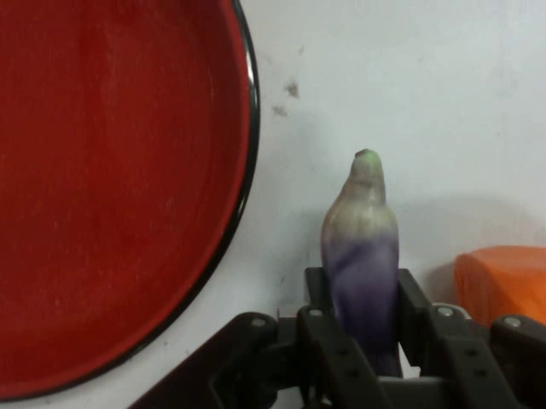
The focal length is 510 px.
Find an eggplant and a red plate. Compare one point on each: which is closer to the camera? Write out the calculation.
Eggplant: at (363, 264), depth ≈ 15.5 cm
Red plate: at (103, 187), depth ≈ 25.1 cm
Comparison: 15.5 < 25.1
Closer to the camera: eggplant
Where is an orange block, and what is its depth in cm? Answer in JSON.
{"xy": [503, 277], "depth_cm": 18.7}
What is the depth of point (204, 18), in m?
0.24
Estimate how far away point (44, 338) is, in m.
0.25
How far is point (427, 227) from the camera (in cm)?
24.1
